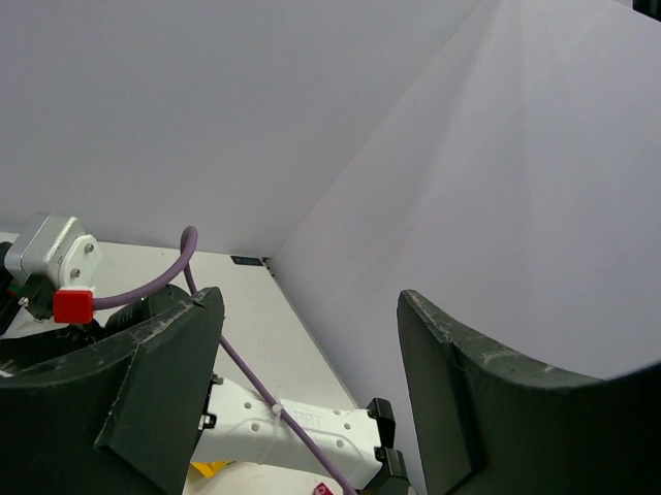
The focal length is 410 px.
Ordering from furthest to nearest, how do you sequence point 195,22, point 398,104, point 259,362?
1. point 398,104
2. point 259,362
3. point 195,22

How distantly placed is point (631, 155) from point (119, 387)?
877 mm

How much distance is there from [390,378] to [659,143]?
0.703 m

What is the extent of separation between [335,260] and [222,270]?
29.7 centimetres

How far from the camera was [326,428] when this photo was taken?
0.391m

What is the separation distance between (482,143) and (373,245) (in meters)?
0.346

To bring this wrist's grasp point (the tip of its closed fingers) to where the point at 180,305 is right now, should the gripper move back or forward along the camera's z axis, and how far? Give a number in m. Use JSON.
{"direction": "back", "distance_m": 0.025}

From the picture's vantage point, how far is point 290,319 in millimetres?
1056

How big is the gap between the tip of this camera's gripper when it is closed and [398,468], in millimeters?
314

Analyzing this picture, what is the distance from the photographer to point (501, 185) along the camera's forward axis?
0.840 m

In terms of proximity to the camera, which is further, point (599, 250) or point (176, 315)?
point (599, 250)

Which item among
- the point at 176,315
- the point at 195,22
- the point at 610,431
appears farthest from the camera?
the point at 195,22

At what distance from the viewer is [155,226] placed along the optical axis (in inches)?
35.25

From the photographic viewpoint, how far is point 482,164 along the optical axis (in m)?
0.867

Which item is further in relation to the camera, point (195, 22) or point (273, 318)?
point (273, 318)

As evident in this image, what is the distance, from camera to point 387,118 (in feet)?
3.351

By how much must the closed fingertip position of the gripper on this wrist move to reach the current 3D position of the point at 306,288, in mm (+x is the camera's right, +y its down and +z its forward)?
(-41, 87, 1004)

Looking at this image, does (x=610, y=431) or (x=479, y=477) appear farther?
(x=479, y=477)

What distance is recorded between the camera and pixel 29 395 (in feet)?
0.176

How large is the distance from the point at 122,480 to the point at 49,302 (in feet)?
0.663

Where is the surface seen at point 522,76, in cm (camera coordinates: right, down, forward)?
(41.1, -36.0, 82.7)

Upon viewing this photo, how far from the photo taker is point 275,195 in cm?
103.4

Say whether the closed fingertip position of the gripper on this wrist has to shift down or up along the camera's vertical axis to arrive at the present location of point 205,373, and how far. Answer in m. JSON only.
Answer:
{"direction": "down", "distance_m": 0.022}

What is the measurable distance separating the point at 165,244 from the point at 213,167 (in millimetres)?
233

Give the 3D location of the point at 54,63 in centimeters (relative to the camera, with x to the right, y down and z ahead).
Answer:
(-38.0, -26.6, 56.7)

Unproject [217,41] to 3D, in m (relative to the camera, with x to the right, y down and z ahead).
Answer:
(-0.175, -0.348, 0.667)

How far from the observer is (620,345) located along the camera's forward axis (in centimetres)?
70.2
